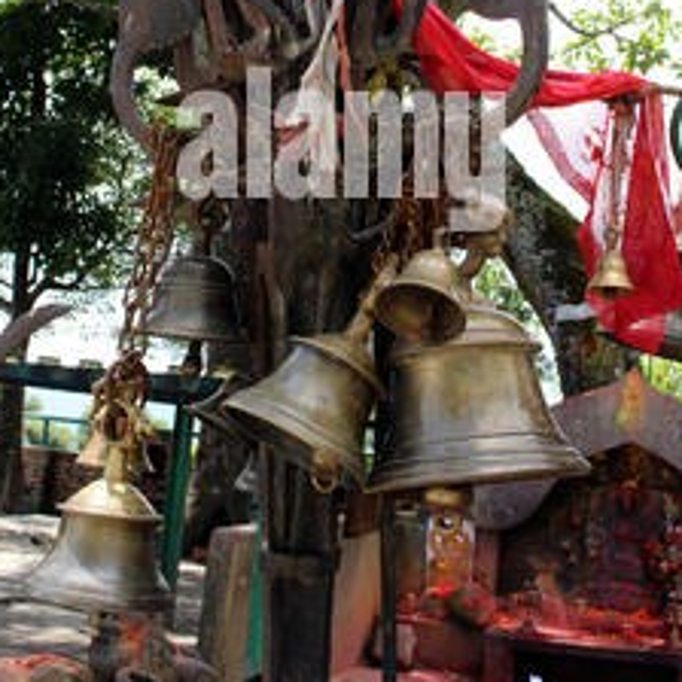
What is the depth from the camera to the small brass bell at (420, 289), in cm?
272.3
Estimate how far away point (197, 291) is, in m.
3.277
